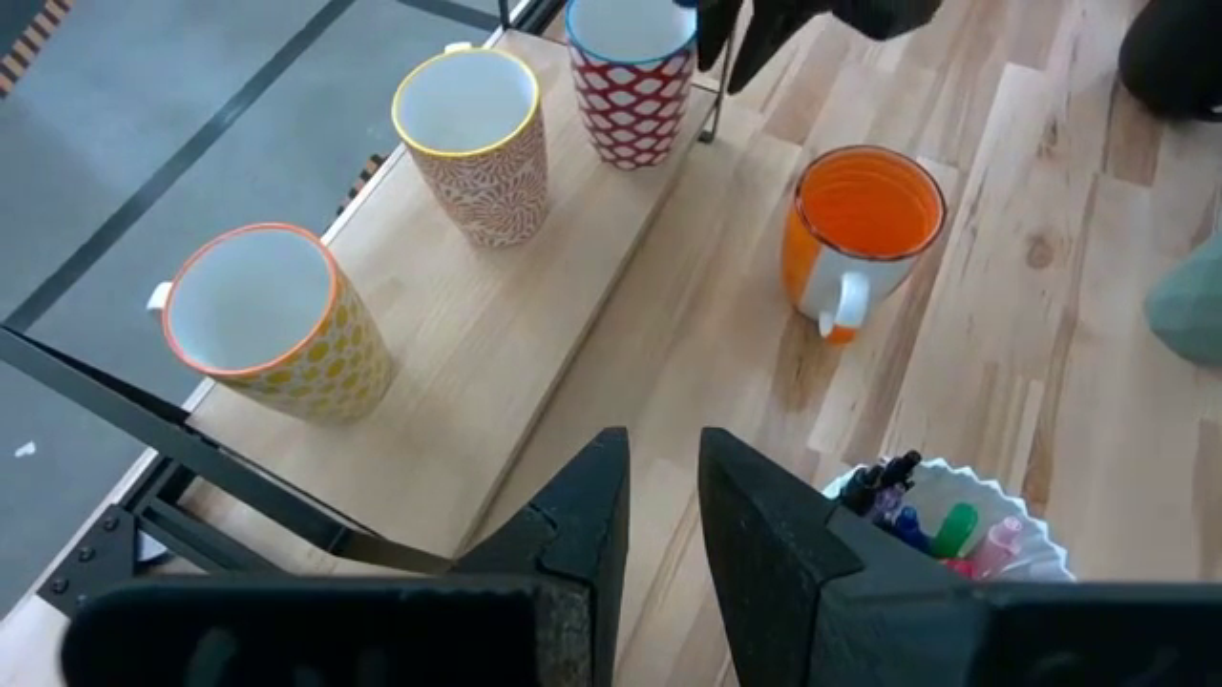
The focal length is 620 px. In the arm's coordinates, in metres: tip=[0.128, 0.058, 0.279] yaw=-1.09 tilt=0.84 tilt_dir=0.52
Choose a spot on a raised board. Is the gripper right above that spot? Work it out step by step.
Raised board: at (516, 363)
Going straight down, the gripper lands at: (659, 610)
Gap right in the image ~ -0.087 m
Gap up in the image ~ 0.143 m
Image right, in the arm's axes = (cos(yaw), sin(yaw)) = (cos(-1.09), sin(-1.09)) = (0.462, -0.887)
Image up, in the arm's axes = (-sin(yaw), cos(yaw)) = (0.887, 0.462)
Move = gap right * image right + gap up * image up = -0.087 * (0.462, -0.887) + 0.143 * (0.887, 0.462) = (0.087, 0.143) m
New position = tip + move = (0.128, 0.058) + (0.087, 0.143) = (0.215, 0.201) m
Length of the move = sqrt(0.087**2 + 0.143**2) = 0.167 m
Lined up (within 0.02 m)? 0.167 >= 0.02, so no
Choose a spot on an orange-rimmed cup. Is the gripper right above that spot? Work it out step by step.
Orange-rimmed cup: at (268, 327)
Going straight down, the gripper lands at: (659, 610)
Gap right in the image ~ -0.200 m
Gap up in the image ~ 0.127 m
Image right, in the arm's axes = (cos(yaw), sin(yaw)) = (cos(-1.09), sin(-1.09)) = (0.462, -0.887)
Image up, in the arm's axes = (-sin(yaw), cos(yaw)) = (0.887, 0.462)
Move = gap right * image right + gap up * image up = -0.200 * (0.462, -0.887) + 0.127 * (0.887, 0.462) = (0.020, 0.236) m
New position = tip + move = (0.128, 0.058) + (0.020, 0.236) = (0.148, 0.294) m
Length of the move = sqrt(0.020**2 + 0.236**2) = 0.237 m
Lined up (within 0.02 m)? 0.237 >= 0.02, so no
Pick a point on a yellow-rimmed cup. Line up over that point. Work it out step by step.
Yellow-rimmed cup: at (474, 124)
Going straight down, the gripper lands at: (659, 610)
Gap right in the image ~ -0.108 m
Gap up in the image ~ 0.275 m
Image right, in the arm's axes = (cos(yaw), sin(yaw)) = (cos(-1.09), sin(-1.09)) = (0.462, -0.887)
Image up, in the arm's axes = (-sin(yaw), cos(yaw)) = (0.887, 0.462)
Move = gap right * image right + gap up * image up = -0.108 * (0.462, -0.887) + 0.275 * (0.887, 0.462) = (0.194, 0.223) m
New position = tip + move = (0.128, 0.058) + (0.194, 0.223) = (0.322, 0.281) m
Length of the move = sqrt(0.194**2 + 0.223**2) = 0.296 m
Lined up already (within 0.02 m)? 0.296 >= 0.02, so no
